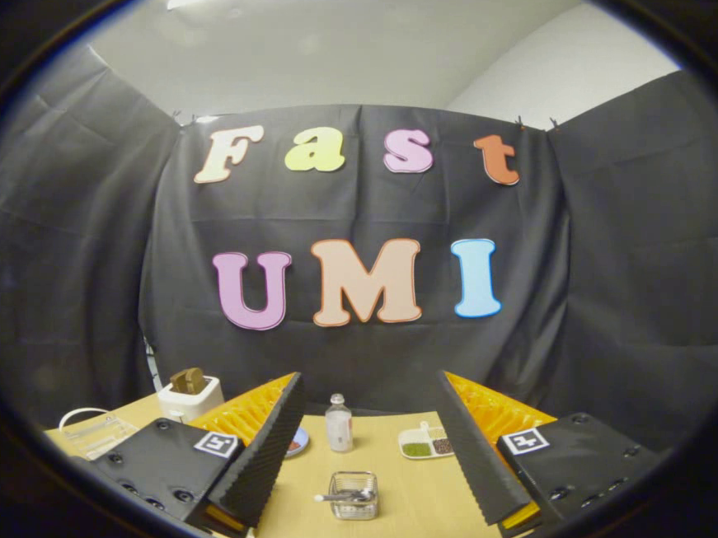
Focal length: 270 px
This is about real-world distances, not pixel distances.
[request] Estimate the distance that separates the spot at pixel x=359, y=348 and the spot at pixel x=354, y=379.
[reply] Approximately 5.0 inches.
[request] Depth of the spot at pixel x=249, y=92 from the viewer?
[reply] Approximately 57.9 inches.
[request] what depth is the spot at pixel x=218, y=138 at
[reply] Approximately 37.8 inches.
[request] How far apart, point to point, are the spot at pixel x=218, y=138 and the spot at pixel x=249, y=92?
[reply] Approximately 39.2 inches.
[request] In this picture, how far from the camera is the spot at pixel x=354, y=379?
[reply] Approximately 32.4 inches.
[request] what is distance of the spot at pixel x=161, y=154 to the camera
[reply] Approximately 36.1 inches.
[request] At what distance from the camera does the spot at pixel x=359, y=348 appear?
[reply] Approximately 32.9 inches.
